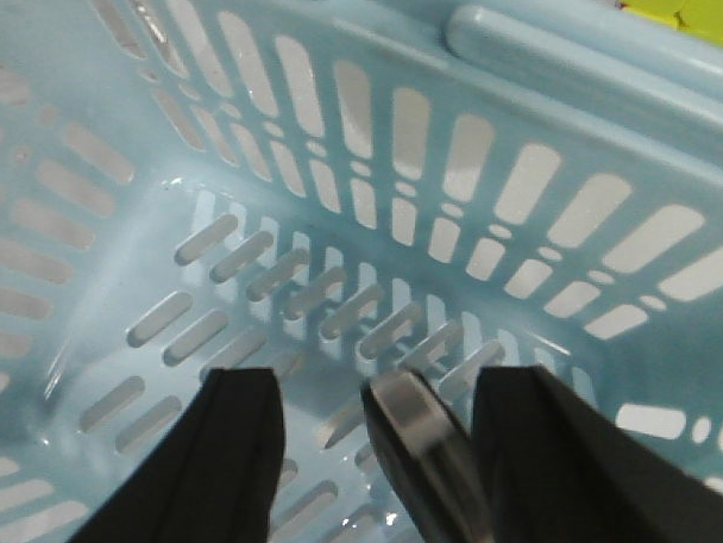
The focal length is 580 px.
need distance the surface at 431,344 to the surface at 541,199
I need it in cm. Tell me briefly. About 13.0 centimetres, straight-line.
For the log: distance between the surface at 434,5 and the surface at 378,68 (cm)? Tell me briefly. Straight line: 2.5 centimetres.
how far the surface at 382,87 from the surface at 186,347
I need it in cm. Tell me briefly. Roughly 19.0 centimetres in a straight line.
Between the surface at 434,5 and the surface at 382,87, which is at greater depth? Answer in a sentence. My answer is the surface at 382,87.
